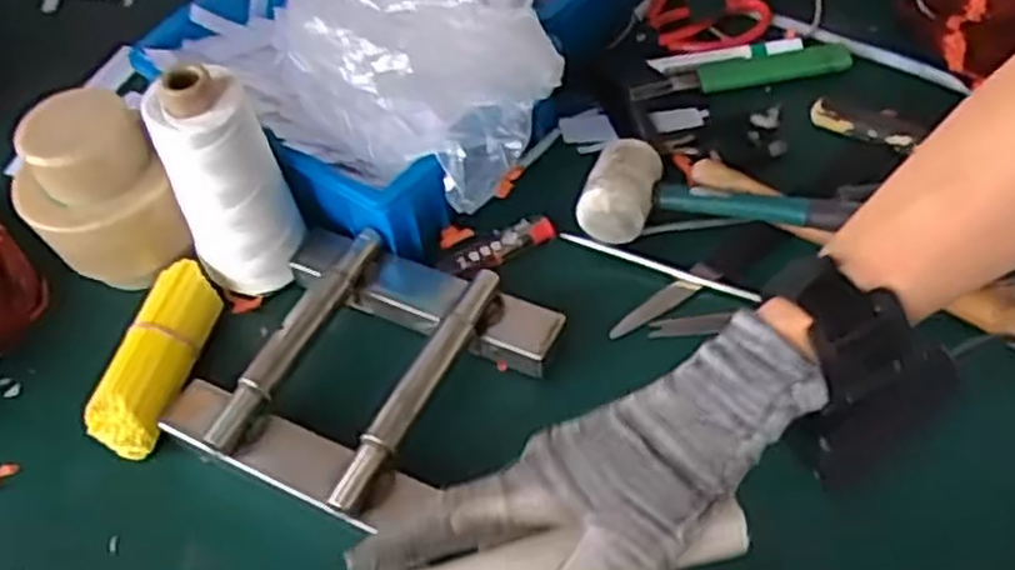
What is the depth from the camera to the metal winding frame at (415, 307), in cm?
57.0
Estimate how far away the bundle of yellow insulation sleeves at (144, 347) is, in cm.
59.3
